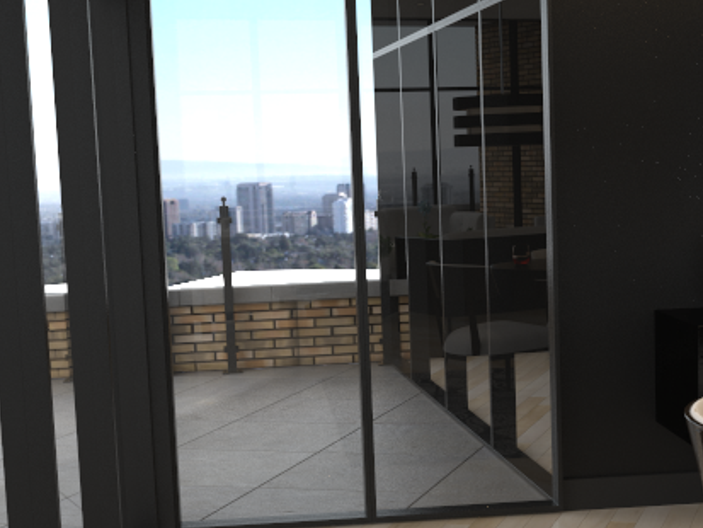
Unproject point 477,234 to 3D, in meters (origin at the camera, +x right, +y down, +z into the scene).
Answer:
(0.48, -0.11, 5.67)

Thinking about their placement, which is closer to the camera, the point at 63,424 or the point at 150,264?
the point at 63,424

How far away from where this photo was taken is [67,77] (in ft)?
13.8

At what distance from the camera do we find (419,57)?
5.61 meters

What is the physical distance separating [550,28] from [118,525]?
97.1 inches

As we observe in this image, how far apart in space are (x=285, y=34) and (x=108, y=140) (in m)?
0.85

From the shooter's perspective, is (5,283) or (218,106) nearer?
(5,283)

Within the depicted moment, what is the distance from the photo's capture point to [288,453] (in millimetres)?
5683

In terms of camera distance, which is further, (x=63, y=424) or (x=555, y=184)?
(x=555, y=184)

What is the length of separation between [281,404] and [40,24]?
225cm

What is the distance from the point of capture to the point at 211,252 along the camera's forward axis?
5613 millimetres

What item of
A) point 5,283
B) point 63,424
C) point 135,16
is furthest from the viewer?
point 135,16

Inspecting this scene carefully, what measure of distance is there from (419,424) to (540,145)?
115 cm

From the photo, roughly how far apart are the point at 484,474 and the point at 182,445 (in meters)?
1.16

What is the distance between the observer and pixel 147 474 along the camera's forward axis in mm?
5513

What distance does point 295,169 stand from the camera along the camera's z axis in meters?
5.61

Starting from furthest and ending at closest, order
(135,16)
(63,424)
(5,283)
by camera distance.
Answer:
(135,16), (63,424), (5,283)

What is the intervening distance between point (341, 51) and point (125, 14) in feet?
2.60

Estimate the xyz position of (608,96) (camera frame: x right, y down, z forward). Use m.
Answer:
(0.97, -0.63, 5.67)

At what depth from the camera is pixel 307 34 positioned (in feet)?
18.3

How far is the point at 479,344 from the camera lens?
5.70 m

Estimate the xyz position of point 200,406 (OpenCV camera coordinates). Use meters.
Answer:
(-0.57, 0.54, 5.65)

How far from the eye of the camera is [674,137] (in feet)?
18.7
